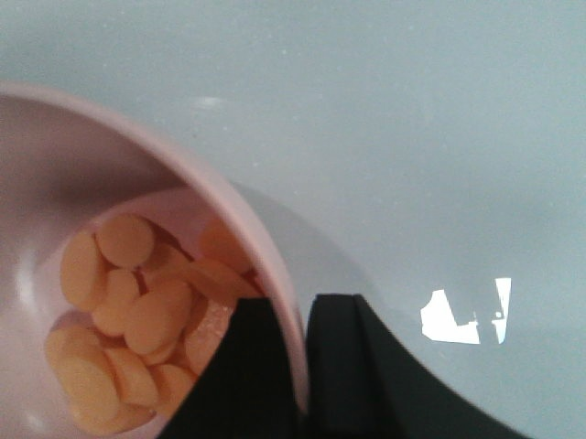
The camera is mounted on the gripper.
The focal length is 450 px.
**Distance of the point at (138, 320) from the lens? Reply in plain English.**
0.15m from the camera.

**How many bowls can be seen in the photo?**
Just one

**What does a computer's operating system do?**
It manages the computer's hardware and lets other programs run on it.

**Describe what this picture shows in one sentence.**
A pink bowl holding round orange slices, which look like carrot, sits on a pale grey-blue surface with dark gripper fingers at its rim.

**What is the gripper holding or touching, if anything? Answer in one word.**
Bowl

